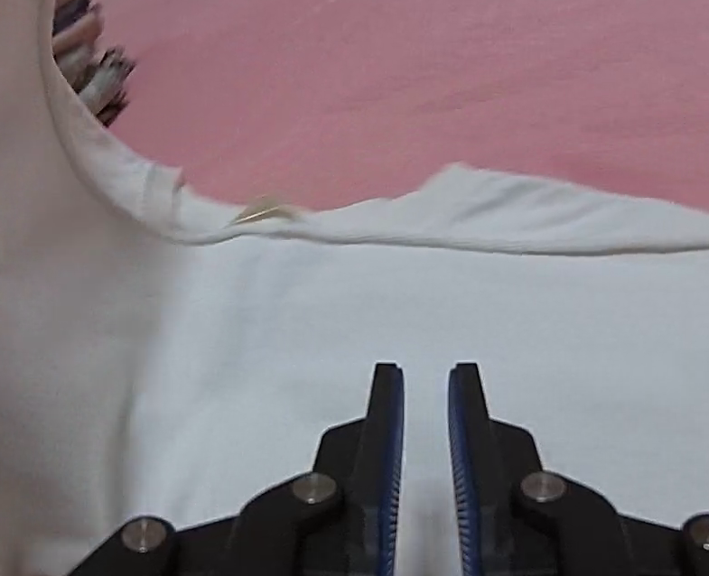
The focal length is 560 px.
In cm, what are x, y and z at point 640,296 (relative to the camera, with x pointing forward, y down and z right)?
(18.8, 0.5, 10.7)

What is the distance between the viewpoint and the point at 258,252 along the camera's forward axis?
26.3 centimetres

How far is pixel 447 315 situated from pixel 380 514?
14.1 cm

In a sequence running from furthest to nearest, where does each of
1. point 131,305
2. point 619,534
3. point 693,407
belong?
point 131,305 > point 693,407 > point 619,534

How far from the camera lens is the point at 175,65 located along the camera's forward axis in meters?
0.49

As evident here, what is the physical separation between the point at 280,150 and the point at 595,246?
20.0 centimetres

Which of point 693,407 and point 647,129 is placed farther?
point 647,129

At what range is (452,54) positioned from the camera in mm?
337

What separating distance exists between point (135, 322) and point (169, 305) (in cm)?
1.9

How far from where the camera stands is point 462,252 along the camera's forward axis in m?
0.23

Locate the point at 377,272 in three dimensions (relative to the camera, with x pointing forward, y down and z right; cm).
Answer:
(23.7, -0.7, 1.0)

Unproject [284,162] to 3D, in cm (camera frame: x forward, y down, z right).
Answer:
(32.1, -7.3, -4.2)

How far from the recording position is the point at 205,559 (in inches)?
2.79

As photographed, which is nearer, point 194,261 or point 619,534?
point 619,534

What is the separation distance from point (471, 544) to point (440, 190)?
0.20 meters

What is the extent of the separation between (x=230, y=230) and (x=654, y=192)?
0.674 feet

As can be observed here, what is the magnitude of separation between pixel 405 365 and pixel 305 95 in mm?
231

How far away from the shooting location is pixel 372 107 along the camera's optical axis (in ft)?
1.07

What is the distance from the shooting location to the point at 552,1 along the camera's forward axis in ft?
1.13

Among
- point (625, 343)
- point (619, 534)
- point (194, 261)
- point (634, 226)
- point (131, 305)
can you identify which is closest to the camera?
point (619, 534)

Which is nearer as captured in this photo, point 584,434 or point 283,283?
point 584,434

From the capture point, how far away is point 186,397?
21.5cm

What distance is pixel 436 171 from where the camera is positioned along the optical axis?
0.891ft
